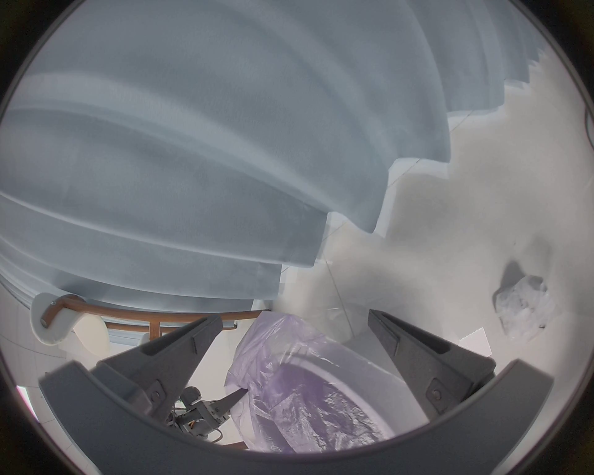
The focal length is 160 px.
<question>Please report the distance between the lens and the point at (x=303, y=118). [centimetres]</question>
<answer>Roughly 14.7 cm.</answer>
<question>Please report the distance between the lens and the point at (x=264, y=243). [centimetres]</question>
<answer>Roughly 30.4 cm.</answer>
<question>Please report the distance between the lens and the point at (x=357, y=321). [centimetres]</question>
<answer>Roughly 32.3 cm.</answer>
<question>Please report the distance between the lens and the point at (x=273, y=115). [centimetres]</question>
<answer>Roughly 12.7 cm.</answer>
